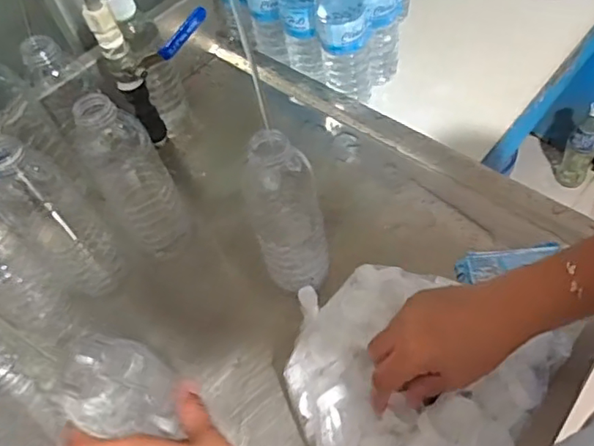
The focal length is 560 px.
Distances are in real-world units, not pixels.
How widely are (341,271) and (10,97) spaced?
36.7cm

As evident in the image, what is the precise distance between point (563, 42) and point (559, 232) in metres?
0.368

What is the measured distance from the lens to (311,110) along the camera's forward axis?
0.702 m

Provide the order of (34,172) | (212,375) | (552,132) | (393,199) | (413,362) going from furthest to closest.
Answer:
(552,132) → (393,199) → (212,375) → (34,172) → (413,362)

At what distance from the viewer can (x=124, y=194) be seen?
1.884 feet

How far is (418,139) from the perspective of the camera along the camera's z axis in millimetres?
643

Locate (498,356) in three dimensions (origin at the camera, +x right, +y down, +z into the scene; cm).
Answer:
(15.0, 9.8, 41.3)

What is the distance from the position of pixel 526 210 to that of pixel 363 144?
0.654 ft

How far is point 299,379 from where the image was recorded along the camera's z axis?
1.590 ft

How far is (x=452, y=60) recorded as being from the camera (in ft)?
2.536

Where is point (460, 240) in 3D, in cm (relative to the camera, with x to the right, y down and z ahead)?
(17.0, 1.7, 57.1)

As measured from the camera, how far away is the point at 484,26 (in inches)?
31.40

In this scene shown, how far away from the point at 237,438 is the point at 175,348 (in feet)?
0.356

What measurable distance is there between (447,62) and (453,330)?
1.607 feet

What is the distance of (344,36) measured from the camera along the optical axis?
2.077 feet

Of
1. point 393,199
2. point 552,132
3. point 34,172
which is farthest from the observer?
point 552,132

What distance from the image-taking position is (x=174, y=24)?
0.771m

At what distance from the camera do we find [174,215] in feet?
1.984

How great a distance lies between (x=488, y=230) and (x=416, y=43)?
1.143 ft

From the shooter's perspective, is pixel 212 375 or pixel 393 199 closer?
pixel 212 375

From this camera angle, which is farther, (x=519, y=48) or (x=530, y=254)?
(x=519, y=48)

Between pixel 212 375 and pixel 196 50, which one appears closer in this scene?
pixel 212 375

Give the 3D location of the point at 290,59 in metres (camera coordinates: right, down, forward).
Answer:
(-0.008, -0.219, 0.734)
